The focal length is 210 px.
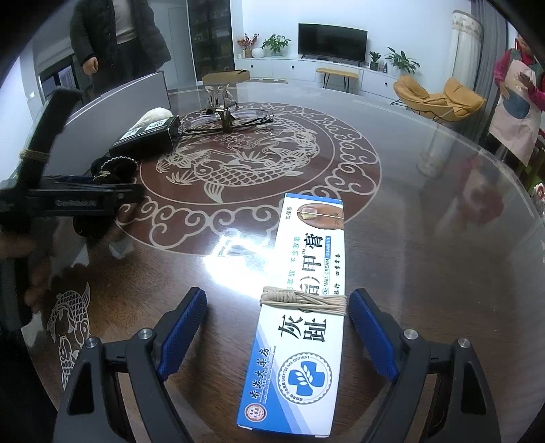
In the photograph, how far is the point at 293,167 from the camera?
0.653 feet

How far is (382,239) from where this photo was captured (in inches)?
5.65

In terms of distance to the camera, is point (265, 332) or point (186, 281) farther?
point (186, 281)

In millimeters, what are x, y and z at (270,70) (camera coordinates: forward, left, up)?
(2147, 47, 2159)

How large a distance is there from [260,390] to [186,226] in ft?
0.419

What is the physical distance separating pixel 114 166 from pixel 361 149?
0.302 meters

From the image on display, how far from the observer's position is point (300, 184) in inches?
7.20

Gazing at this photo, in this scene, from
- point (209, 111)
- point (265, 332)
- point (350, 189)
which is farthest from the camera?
point (209, 111)

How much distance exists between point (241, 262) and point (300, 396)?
0.294ft

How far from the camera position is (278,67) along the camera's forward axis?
2087mm

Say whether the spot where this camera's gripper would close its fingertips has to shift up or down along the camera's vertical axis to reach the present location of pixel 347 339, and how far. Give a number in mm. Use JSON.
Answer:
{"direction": "down", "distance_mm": 23}

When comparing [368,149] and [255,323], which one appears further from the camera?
[368,149]

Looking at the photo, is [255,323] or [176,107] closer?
[255,323]

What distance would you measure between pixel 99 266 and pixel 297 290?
0.539ft

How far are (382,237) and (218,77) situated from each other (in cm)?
303.3

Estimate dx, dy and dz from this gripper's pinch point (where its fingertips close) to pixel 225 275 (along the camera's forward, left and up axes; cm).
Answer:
(0.1, 3.2, 1.0)

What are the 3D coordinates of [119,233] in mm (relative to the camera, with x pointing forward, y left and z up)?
(154, 141, 0)

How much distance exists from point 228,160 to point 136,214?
11.0 cm

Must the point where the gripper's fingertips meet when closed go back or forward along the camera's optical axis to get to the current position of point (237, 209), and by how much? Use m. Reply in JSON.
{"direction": "forward", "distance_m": 0.036}

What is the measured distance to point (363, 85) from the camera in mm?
1837

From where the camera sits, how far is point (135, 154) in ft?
0.733

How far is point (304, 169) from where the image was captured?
197mm

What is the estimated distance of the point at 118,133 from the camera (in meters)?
0.301

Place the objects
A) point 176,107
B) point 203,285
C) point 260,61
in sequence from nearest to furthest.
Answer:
point 203,285 → point 176,107 → point 260,61

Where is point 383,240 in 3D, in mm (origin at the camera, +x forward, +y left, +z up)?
(143, -81, -5)

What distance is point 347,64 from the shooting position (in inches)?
70.06

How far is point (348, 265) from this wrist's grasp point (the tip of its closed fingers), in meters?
0.051
